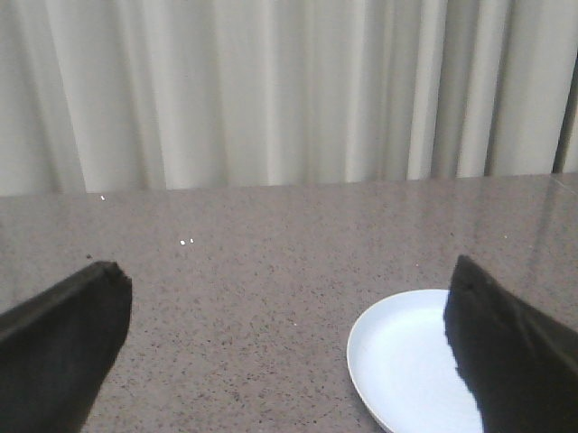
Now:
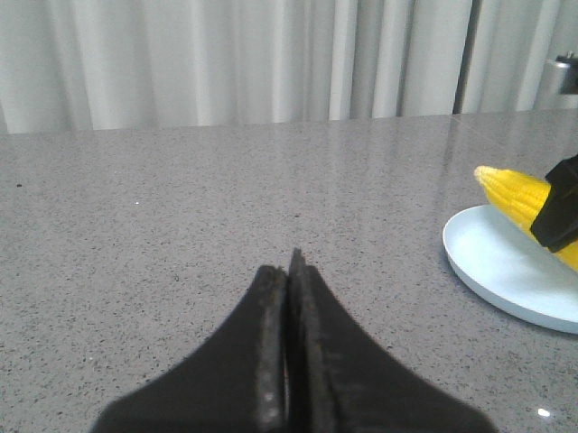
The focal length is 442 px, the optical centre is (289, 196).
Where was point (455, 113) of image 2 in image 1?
[555, 172]
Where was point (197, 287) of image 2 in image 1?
[258, 411]
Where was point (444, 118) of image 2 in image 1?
[542, 178]
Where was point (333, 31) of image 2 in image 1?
[414, 86]
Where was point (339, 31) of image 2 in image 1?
[420, 86]
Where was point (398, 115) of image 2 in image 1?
[487, 175]
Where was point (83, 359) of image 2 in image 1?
out of view
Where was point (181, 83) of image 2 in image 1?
[252, 143]
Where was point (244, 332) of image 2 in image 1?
on the gripper
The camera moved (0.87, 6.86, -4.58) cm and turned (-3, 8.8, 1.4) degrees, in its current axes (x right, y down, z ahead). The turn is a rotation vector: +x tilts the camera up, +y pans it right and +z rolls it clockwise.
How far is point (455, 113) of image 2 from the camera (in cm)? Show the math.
Match in image 1: (555, 172)
Lens distortion: small
Corrected for the turn = (555, 172) rotated by (3, -8.8, -1.4) degrees = (470, 146)
Disparity in y = 146 − 113 = 33 px
Pixels from centre = 146 − 196 = -50 px
Depth = (focal length × move down − pixels from centre × move ahead) / disparity = (442 × 6.86 − (-50) × (-4.58)) / 33 = (3032.12 − 229) / 33 = 2803.12 / 33 = 84.9 cm
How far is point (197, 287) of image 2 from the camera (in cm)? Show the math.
Match in image 1: (258, 411)
Lens distortion: small
Corrected for the turn = (258, 411) rotated by (3, -8.8, -1.4) degrees = (195, 389)
Disparity in y = 389 − 287 = 102 px
Pixels from centre = 389 − 196 = 193 px
Depth = (focal length × move down − pixels from centre × move ahead) / disparity = (442 × 6.86 − 193 × (-4.58)) / 102 = (3032.12 − (-883.94)) / 102 = 3916.06 / 102 = 38.4 cm
